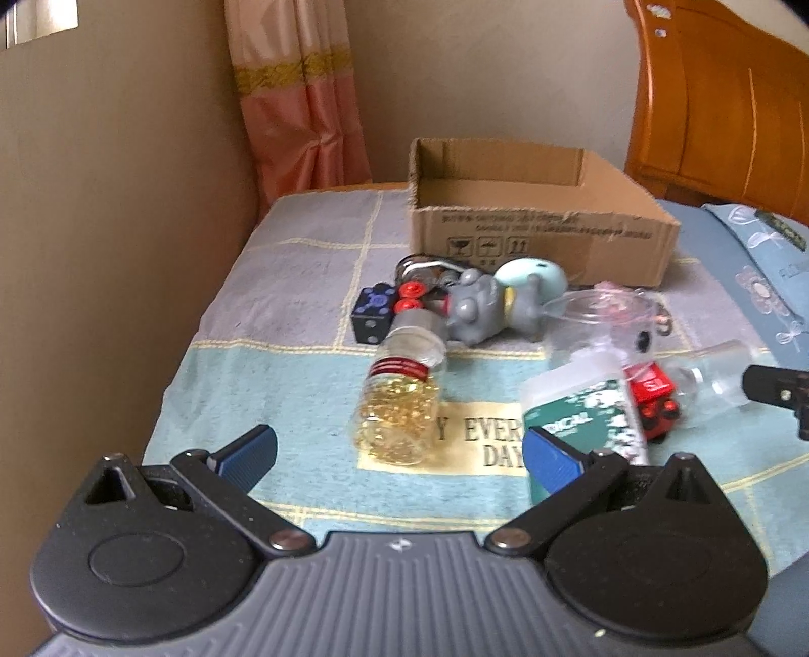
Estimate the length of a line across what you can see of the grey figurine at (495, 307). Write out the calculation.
True size: about 6.8 cm
Edges: (446, 307), (541, 307)
Size in the image = 541 - 446 = 95 px
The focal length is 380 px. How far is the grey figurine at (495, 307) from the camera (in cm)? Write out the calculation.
Distance from the camera = focal length * true size / size in the image = 380 * 6.8 / 95 = 27.2 cm
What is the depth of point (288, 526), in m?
0.064
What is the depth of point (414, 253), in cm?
29.5
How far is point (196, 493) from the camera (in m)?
0.072
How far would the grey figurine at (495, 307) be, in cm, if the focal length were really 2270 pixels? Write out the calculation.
Distance from the camera = focal length * true size / size in the image = 2270 * 6.8 / 95 = 162.5 cm
